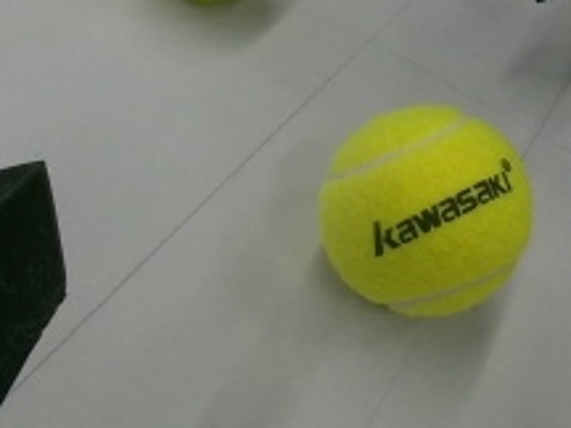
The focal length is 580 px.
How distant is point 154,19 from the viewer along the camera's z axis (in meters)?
0.274

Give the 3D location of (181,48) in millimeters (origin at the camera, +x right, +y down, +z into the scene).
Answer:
(-48, -75, 264)

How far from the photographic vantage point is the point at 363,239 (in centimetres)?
16.5

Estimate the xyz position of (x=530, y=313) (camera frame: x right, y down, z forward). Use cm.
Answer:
(9.1, 3.7, 21.0)

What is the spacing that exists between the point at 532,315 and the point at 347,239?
89 mm

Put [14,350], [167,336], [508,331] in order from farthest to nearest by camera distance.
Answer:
[508,331] → [167,336] → [14,350]

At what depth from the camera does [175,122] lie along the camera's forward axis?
0.238m

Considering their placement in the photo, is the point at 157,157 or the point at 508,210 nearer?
the point at 508,210

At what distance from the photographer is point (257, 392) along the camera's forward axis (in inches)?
7.00

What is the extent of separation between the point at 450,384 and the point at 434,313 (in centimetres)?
3.0

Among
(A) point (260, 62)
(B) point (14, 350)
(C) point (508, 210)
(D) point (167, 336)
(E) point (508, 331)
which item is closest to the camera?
(B) point (14, 350)

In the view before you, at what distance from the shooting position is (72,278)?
0.624 ft

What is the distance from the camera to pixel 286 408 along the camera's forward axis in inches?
6.93

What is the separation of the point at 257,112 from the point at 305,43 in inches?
2.14

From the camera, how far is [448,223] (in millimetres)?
156

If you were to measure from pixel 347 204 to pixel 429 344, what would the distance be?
0.209 ft

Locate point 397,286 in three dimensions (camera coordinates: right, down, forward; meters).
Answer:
(0.033, 0.021, 0.167)

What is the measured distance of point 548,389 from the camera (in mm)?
193

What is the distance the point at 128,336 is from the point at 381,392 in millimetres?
84

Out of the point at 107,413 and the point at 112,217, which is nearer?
the point at 107,413

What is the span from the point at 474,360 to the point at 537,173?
0.101 metres

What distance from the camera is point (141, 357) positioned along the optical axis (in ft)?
0.585
